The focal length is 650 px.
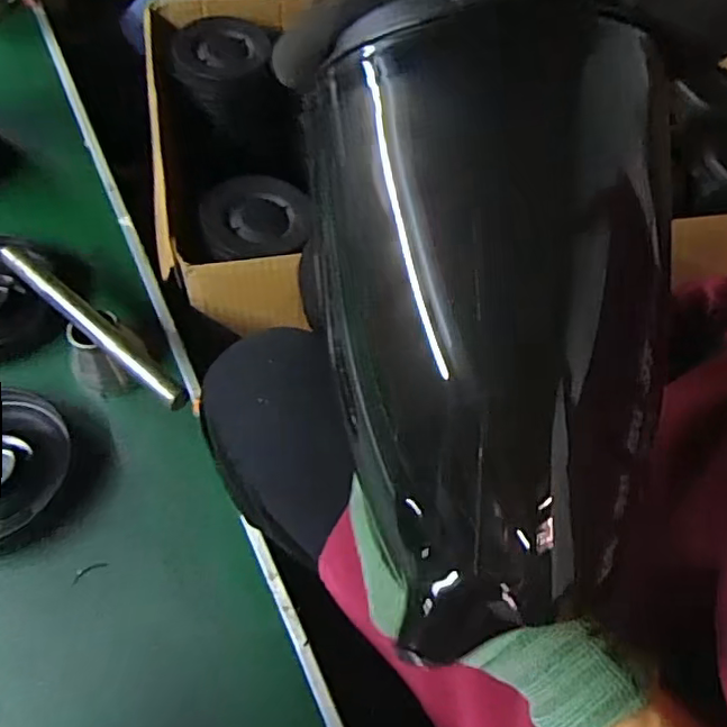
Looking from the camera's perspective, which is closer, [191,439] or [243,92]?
[191,439]

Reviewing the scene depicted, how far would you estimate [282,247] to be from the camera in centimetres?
63.3

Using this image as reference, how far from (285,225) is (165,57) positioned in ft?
0.83

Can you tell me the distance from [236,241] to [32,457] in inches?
10.32

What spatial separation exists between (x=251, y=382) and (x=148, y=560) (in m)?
0.15

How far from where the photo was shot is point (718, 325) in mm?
472

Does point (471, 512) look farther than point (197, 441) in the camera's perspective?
No

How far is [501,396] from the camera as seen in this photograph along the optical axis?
0.35 m

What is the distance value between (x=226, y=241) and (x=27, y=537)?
1.002 feet

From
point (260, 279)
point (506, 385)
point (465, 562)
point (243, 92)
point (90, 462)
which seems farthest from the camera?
point (243, 92)

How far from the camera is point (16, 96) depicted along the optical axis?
0.73m

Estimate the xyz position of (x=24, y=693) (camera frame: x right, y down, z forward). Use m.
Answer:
(-0.212, 0.206, 0.407)

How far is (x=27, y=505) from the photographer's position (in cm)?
46.9

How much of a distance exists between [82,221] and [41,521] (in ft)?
1.01

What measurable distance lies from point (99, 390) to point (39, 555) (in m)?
0.13

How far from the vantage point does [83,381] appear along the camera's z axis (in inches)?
20.88

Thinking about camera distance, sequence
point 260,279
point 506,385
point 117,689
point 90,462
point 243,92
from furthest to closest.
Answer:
point 243,92 → point 260,279 → point 90,462 → point 117,689 → point 506,385

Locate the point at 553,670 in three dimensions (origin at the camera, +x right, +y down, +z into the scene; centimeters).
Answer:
(7.3, 11.8, 24.8)

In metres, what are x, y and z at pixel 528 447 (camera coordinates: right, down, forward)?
(0.087, 0.044, 0.341)

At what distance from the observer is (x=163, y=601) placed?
0.46 m

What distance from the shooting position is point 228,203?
654mm

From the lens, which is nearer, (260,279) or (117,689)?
(117,689)

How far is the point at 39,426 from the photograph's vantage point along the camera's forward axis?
50.7cm
